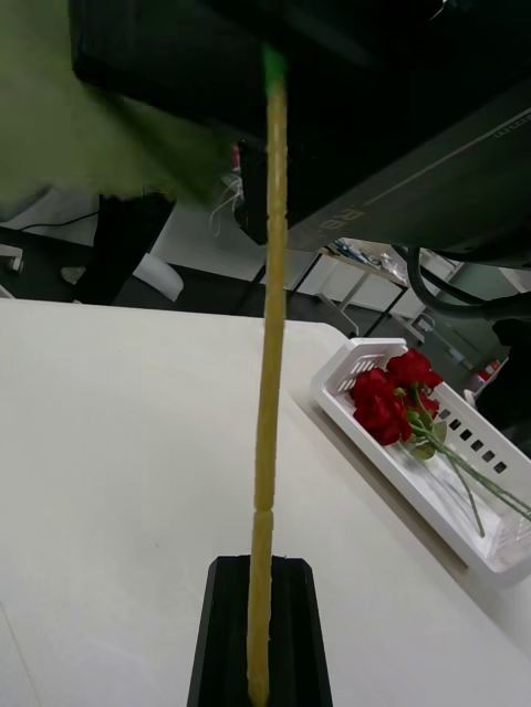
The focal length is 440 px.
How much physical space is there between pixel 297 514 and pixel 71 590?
0.804 feet

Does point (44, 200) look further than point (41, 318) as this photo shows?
Yes

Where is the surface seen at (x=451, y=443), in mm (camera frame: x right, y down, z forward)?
(343, 164, 784)

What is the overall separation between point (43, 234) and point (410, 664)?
2197mm

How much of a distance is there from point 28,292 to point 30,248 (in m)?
0.358

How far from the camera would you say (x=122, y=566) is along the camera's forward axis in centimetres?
31.0

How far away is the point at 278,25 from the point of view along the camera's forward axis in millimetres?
79

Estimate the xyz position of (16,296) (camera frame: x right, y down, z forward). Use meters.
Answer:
(-0.966, -0.224, 1.687)

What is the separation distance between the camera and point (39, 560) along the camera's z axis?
281 millimetres

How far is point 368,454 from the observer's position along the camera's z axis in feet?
2.004

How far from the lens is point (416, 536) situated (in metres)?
0.558

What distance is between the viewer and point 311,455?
56.9 cm

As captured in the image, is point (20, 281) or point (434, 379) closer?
point (434, 379)

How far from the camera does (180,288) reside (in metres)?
2.428

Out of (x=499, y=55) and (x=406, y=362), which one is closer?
(x=499, y=55)

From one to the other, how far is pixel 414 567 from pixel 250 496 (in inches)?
8.89

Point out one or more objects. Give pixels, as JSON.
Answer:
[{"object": "stem", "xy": [269, 387]}]

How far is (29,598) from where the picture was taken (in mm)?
262
